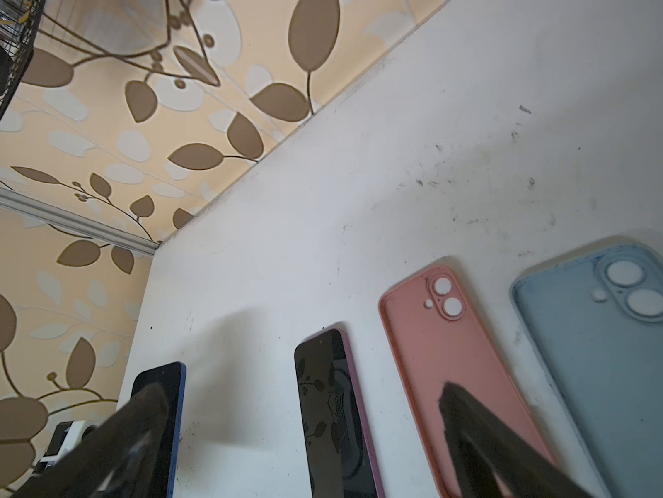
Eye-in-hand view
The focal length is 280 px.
Operator: Which way should I jog the tool to line it up with the pink case at pixel (443,348), left or right? Reply in plain English.
Robot: Horizontally, the pink case at pixel (443,348) is offset from the gripper to the right.
Operator: Robot, how far are your fingertips from the light blue case at pixel (614,355)? Reply in plain English.
Robot: Distance from the fingertips to the light blue case at pixel (614,355): 19.3cm.
Operator: If the end effector should aim straight at the phone at pixel (340,453), what in-plane move is needed? Reply in plain English.
Robot: To aim the arm at the phone at pixel (340,453), jog it 3.6cm right and 17.8cm down.
Operator: Estimate how far from the lens the phone at pixel (340,453) is. Reply in plain English.
Robot: The phone at pixel (340,453) appears at a camera distance of 24.8cm.
